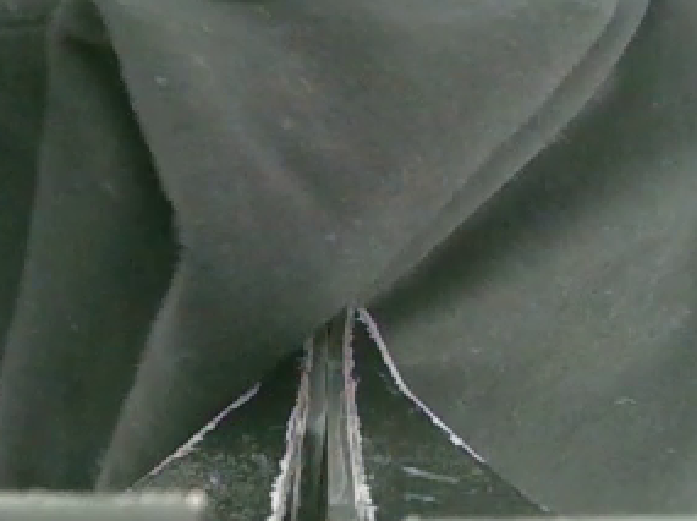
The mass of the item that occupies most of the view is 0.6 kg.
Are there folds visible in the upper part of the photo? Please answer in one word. Yes
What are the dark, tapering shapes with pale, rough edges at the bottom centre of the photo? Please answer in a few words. The gripper's fingers
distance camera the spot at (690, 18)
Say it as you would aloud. seven inches
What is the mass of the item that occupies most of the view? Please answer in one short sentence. Its mass is 0.6 kg.
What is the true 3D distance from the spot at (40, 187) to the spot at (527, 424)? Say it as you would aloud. four inches
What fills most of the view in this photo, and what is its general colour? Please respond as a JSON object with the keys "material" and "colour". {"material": "cloth", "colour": "dark greyish green"}
